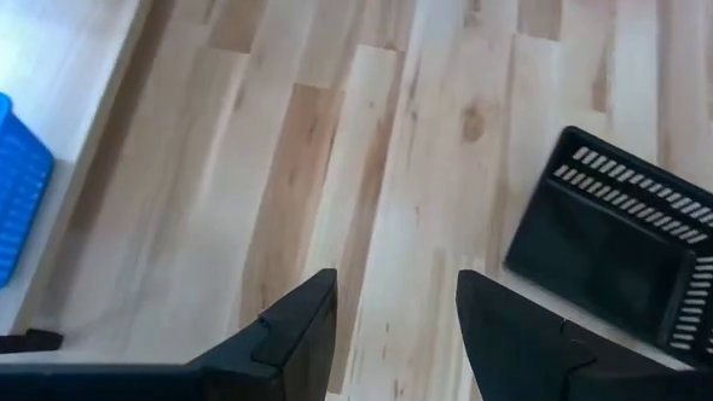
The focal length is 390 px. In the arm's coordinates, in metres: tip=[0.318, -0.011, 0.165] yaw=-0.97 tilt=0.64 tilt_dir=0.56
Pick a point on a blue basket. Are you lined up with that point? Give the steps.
Blue basket: pixel (16, 157)
Going straight down, the gripper lands at: (376, 318)
Error right in the image ≈ -0.209 m
Error up in the image ≈ 0.085 m
Image right, in the arm's axes = (cos(yaw), sin(yaw)) = (cos(-0.97), sin(-0.97)) = (0.565, -0.825)
Image up, in the arm's axes = (-sin(yaw), cos(yaw)) = (0.825, 0.565)
Move = error right × image right + error up × image up = -0.209 × (0.565, -0.825) + 0.085 × (0.825, 0.565) = (-0.048, 0.220) m
Target = tip + move = (0.318, -0.011) + (-0.048, 0.220) = (0.270, 0.209) m
Length of the move = √((-0.048)² + 0.220²) = 0.225 m
Lined up (within 0.02 m)? 0.225 ≥ 0.02, so no
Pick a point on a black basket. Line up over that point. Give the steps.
Black basket: pixel (633, 243)
Going straight down, the gripper lands at: (376, 318)
Error right in the image ≈ 0.203 m
Error up in the image ≈ 0.057 m
Image right, in the arm's axes = (cos(yaw), sin(yaw)) = (cos(-0.97), sin(-0.97)) = (0.565, -0.825)
Image up, in the arm's axes = (-sin(yaw), cos(yaw)) = (0.825, 0.565)
Move = error right × image right + error up × image up = 0.203 × (0.565, -0.825) + 0.057 × (0.825, 0.565) = (0.162, -0.135) m
Target = tip + move = (0.318, -0.011) + (0.162, -0.135) = (0.480, -0.146) m
Length of the move = √(0.162² + (-0.135)²) = 0.211 m
Lined up before the move (within 0.02 m)? 0.211 ≥ 0.02, so no
